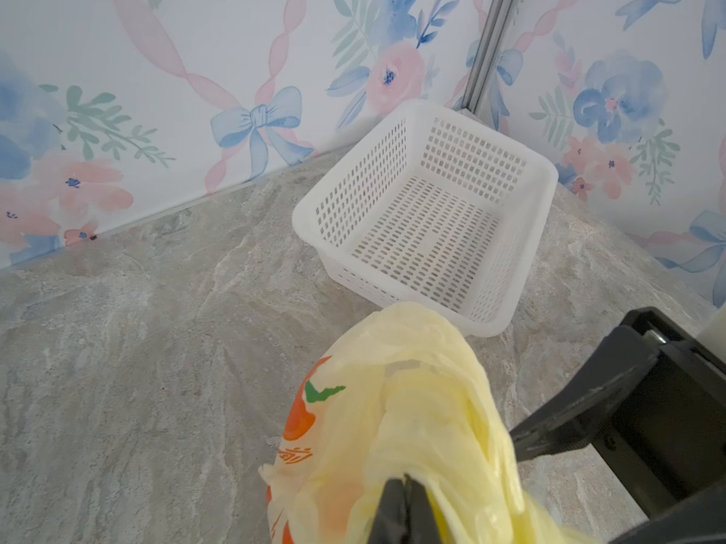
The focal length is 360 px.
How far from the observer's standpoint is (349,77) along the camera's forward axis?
1.993 feet

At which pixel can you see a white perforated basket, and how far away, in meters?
[360,200], 0.517 meters

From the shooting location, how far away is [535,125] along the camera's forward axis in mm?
720

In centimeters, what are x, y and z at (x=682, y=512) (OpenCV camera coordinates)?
(10.0, 7.0, 9.6)

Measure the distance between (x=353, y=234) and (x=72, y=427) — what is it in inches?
14.14

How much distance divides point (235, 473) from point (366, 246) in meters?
0.303

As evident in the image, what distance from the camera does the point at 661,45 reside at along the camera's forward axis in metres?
0.515

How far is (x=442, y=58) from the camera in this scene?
698 millimetres

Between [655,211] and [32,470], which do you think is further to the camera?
[655,211]

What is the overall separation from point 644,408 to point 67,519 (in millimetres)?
439

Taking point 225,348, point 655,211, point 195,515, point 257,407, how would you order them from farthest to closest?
point 655,211 > point 225,348 > point 257,407 > point 195,515

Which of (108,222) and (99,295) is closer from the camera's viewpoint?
(99,295)

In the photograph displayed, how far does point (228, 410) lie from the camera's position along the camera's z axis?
1.257ft

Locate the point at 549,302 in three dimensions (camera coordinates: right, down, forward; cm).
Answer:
(28.2, 4.4, 50.1)

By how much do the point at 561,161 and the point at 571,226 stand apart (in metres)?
0.174

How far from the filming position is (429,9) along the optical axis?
24.14 inches

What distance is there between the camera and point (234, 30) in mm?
474

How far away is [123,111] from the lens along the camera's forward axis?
0.458 m
